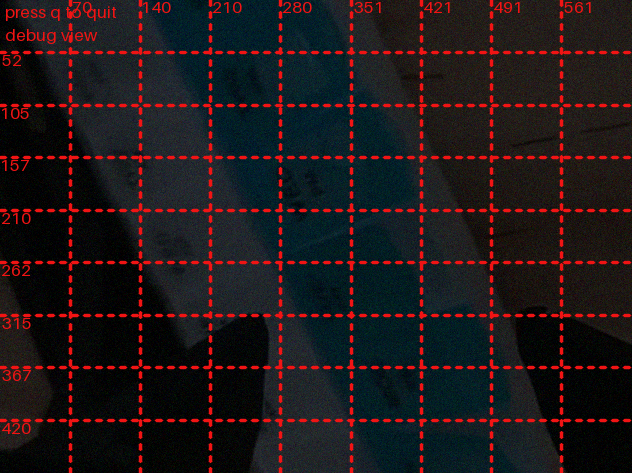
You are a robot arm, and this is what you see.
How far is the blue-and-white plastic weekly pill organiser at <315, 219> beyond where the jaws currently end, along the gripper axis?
0.047 m

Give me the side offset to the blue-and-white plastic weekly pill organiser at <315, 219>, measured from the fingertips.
left 0.020 m

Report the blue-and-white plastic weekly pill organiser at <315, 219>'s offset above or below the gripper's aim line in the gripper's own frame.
up 0.009 m

